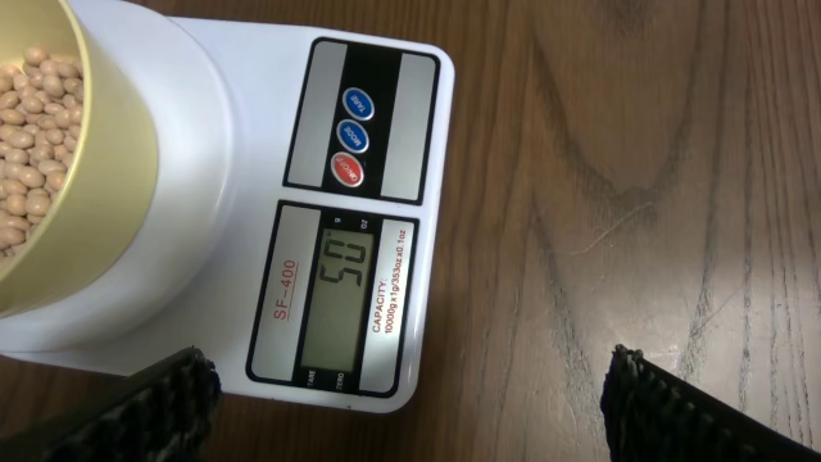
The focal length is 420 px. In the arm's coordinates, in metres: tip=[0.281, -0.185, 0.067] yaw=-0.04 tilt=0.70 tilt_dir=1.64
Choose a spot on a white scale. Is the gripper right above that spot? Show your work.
White scale: at (275, 262)
Going straight down, the gripper lands at: (428, 359)
Offset right in the picture ~ -0.056 m
Offset up in the picture ~ 0.036 m
Picture right, in the arm's axes = (cos(yaw), sin(yaw)) = (cos(-0.04), sin(-0.04)) = (0.999, -0.040)
Picture up, in the arm's axes = (-sin(yaw), cos(yaw)) = (0.040, 0.999)
Move = offset right * picture right + offset up * picture up = -0.056 * (0.999, -0.040) + 0.036 * (0.040, 0.999) = (-0.055, 0.038) m
New position = tip + move = (0.281, -0.185) + (-0.055, 0.038) = (0.226, -0.147) m
Distance to move = sqrt((-0.055)**2 + 0.038**2) = 0.067 m
Lined up (within 0.02 m)? 0.067 >= 0.02, so no
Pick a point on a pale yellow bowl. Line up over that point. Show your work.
Pale yellow bowl: at (78, 243)
Going straight down, the gripper lands at: (428, 359)
Offset right in the picture ~ -0.092 m
Offset up in the picture ~ 0.033 m
Picture right, in the arm's axes = (cos(yaw), sin(yaw)) = (cos(-0.04), sin(-0.04)) = (0.999, -0.040)
Picture up, in the arm's axes = (-sin(yaw), cos(yaw)) = (0.040, 0.999)
Move = offset right * picture right + offset up * picture up = -0.092 * (0.999, -0.040) + 0.033 * (0.040, 0.999) = (-0.091, 0.037) m
New position = tip + move = (0.281, -0.185) + (-0.091, 0.037) = (0.190, -0.148) m
Distance to move = sqrt((-0.091)**2 + 0.037**2) = 0.098 m
Already lined up (within 0.02 m)? 0.098 >= 0.02, so no
